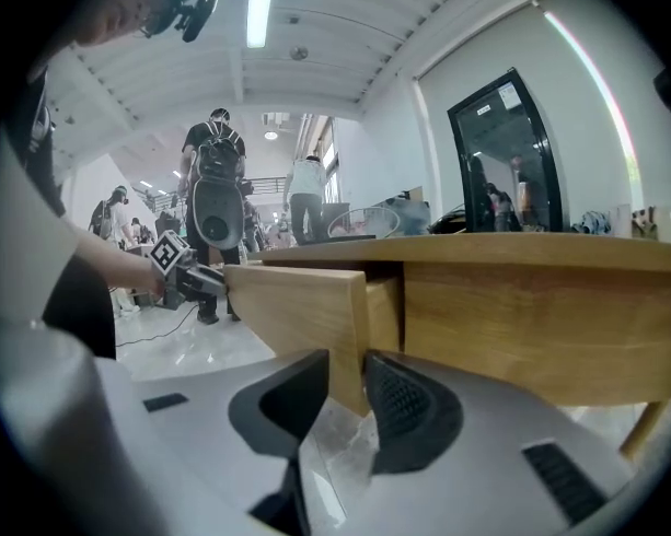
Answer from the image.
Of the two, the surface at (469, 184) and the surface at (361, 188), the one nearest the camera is the surface at (469, 184).
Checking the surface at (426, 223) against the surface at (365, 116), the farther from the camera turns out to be the surface at (365, 116).
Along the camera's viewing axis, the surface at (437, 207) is 1.52 metres out.
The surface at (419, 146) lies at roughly 1.45 metres from the camera.
